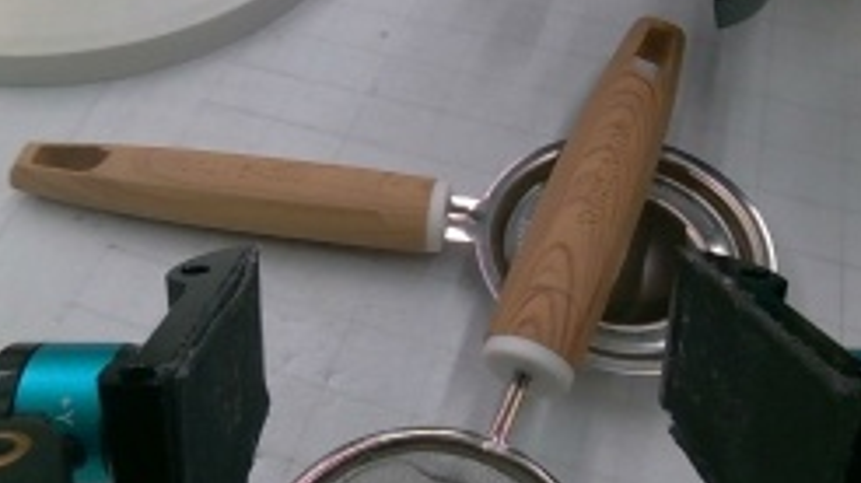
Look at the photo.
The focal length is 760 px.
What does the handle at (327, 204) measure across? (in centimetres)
1.9 centimetres.
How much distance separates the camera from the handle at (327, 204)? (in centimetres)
19.2 centimetres.
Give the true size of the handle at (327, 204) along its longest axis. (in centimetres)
12.0 centimetres.
